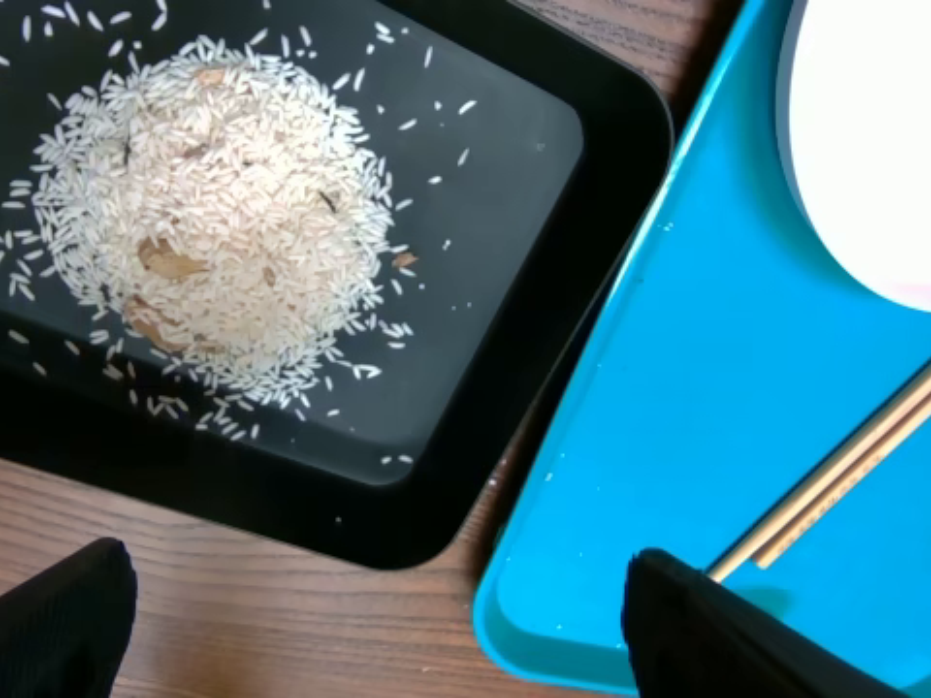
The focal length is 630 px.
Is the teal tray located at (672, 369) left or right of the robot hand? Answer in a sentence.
Relative to the end effector, the teal tray located at (672, 369) falls on the right.
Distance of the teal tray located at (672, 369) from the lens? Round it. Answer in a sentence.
The teal tray located at (672, 369) is at a depth of 26 cm.
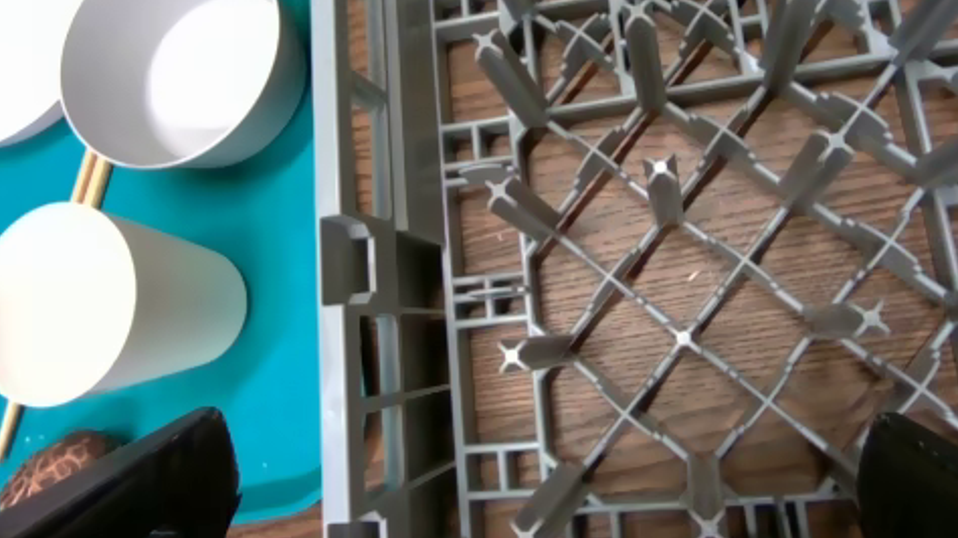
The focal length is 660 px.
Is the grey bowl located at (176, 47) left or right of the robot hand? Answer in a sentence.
Relative to the end effector, the grey bowl falls on the left.
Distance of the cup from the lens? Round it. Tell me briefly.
The cup is at a depth of 25 cm.
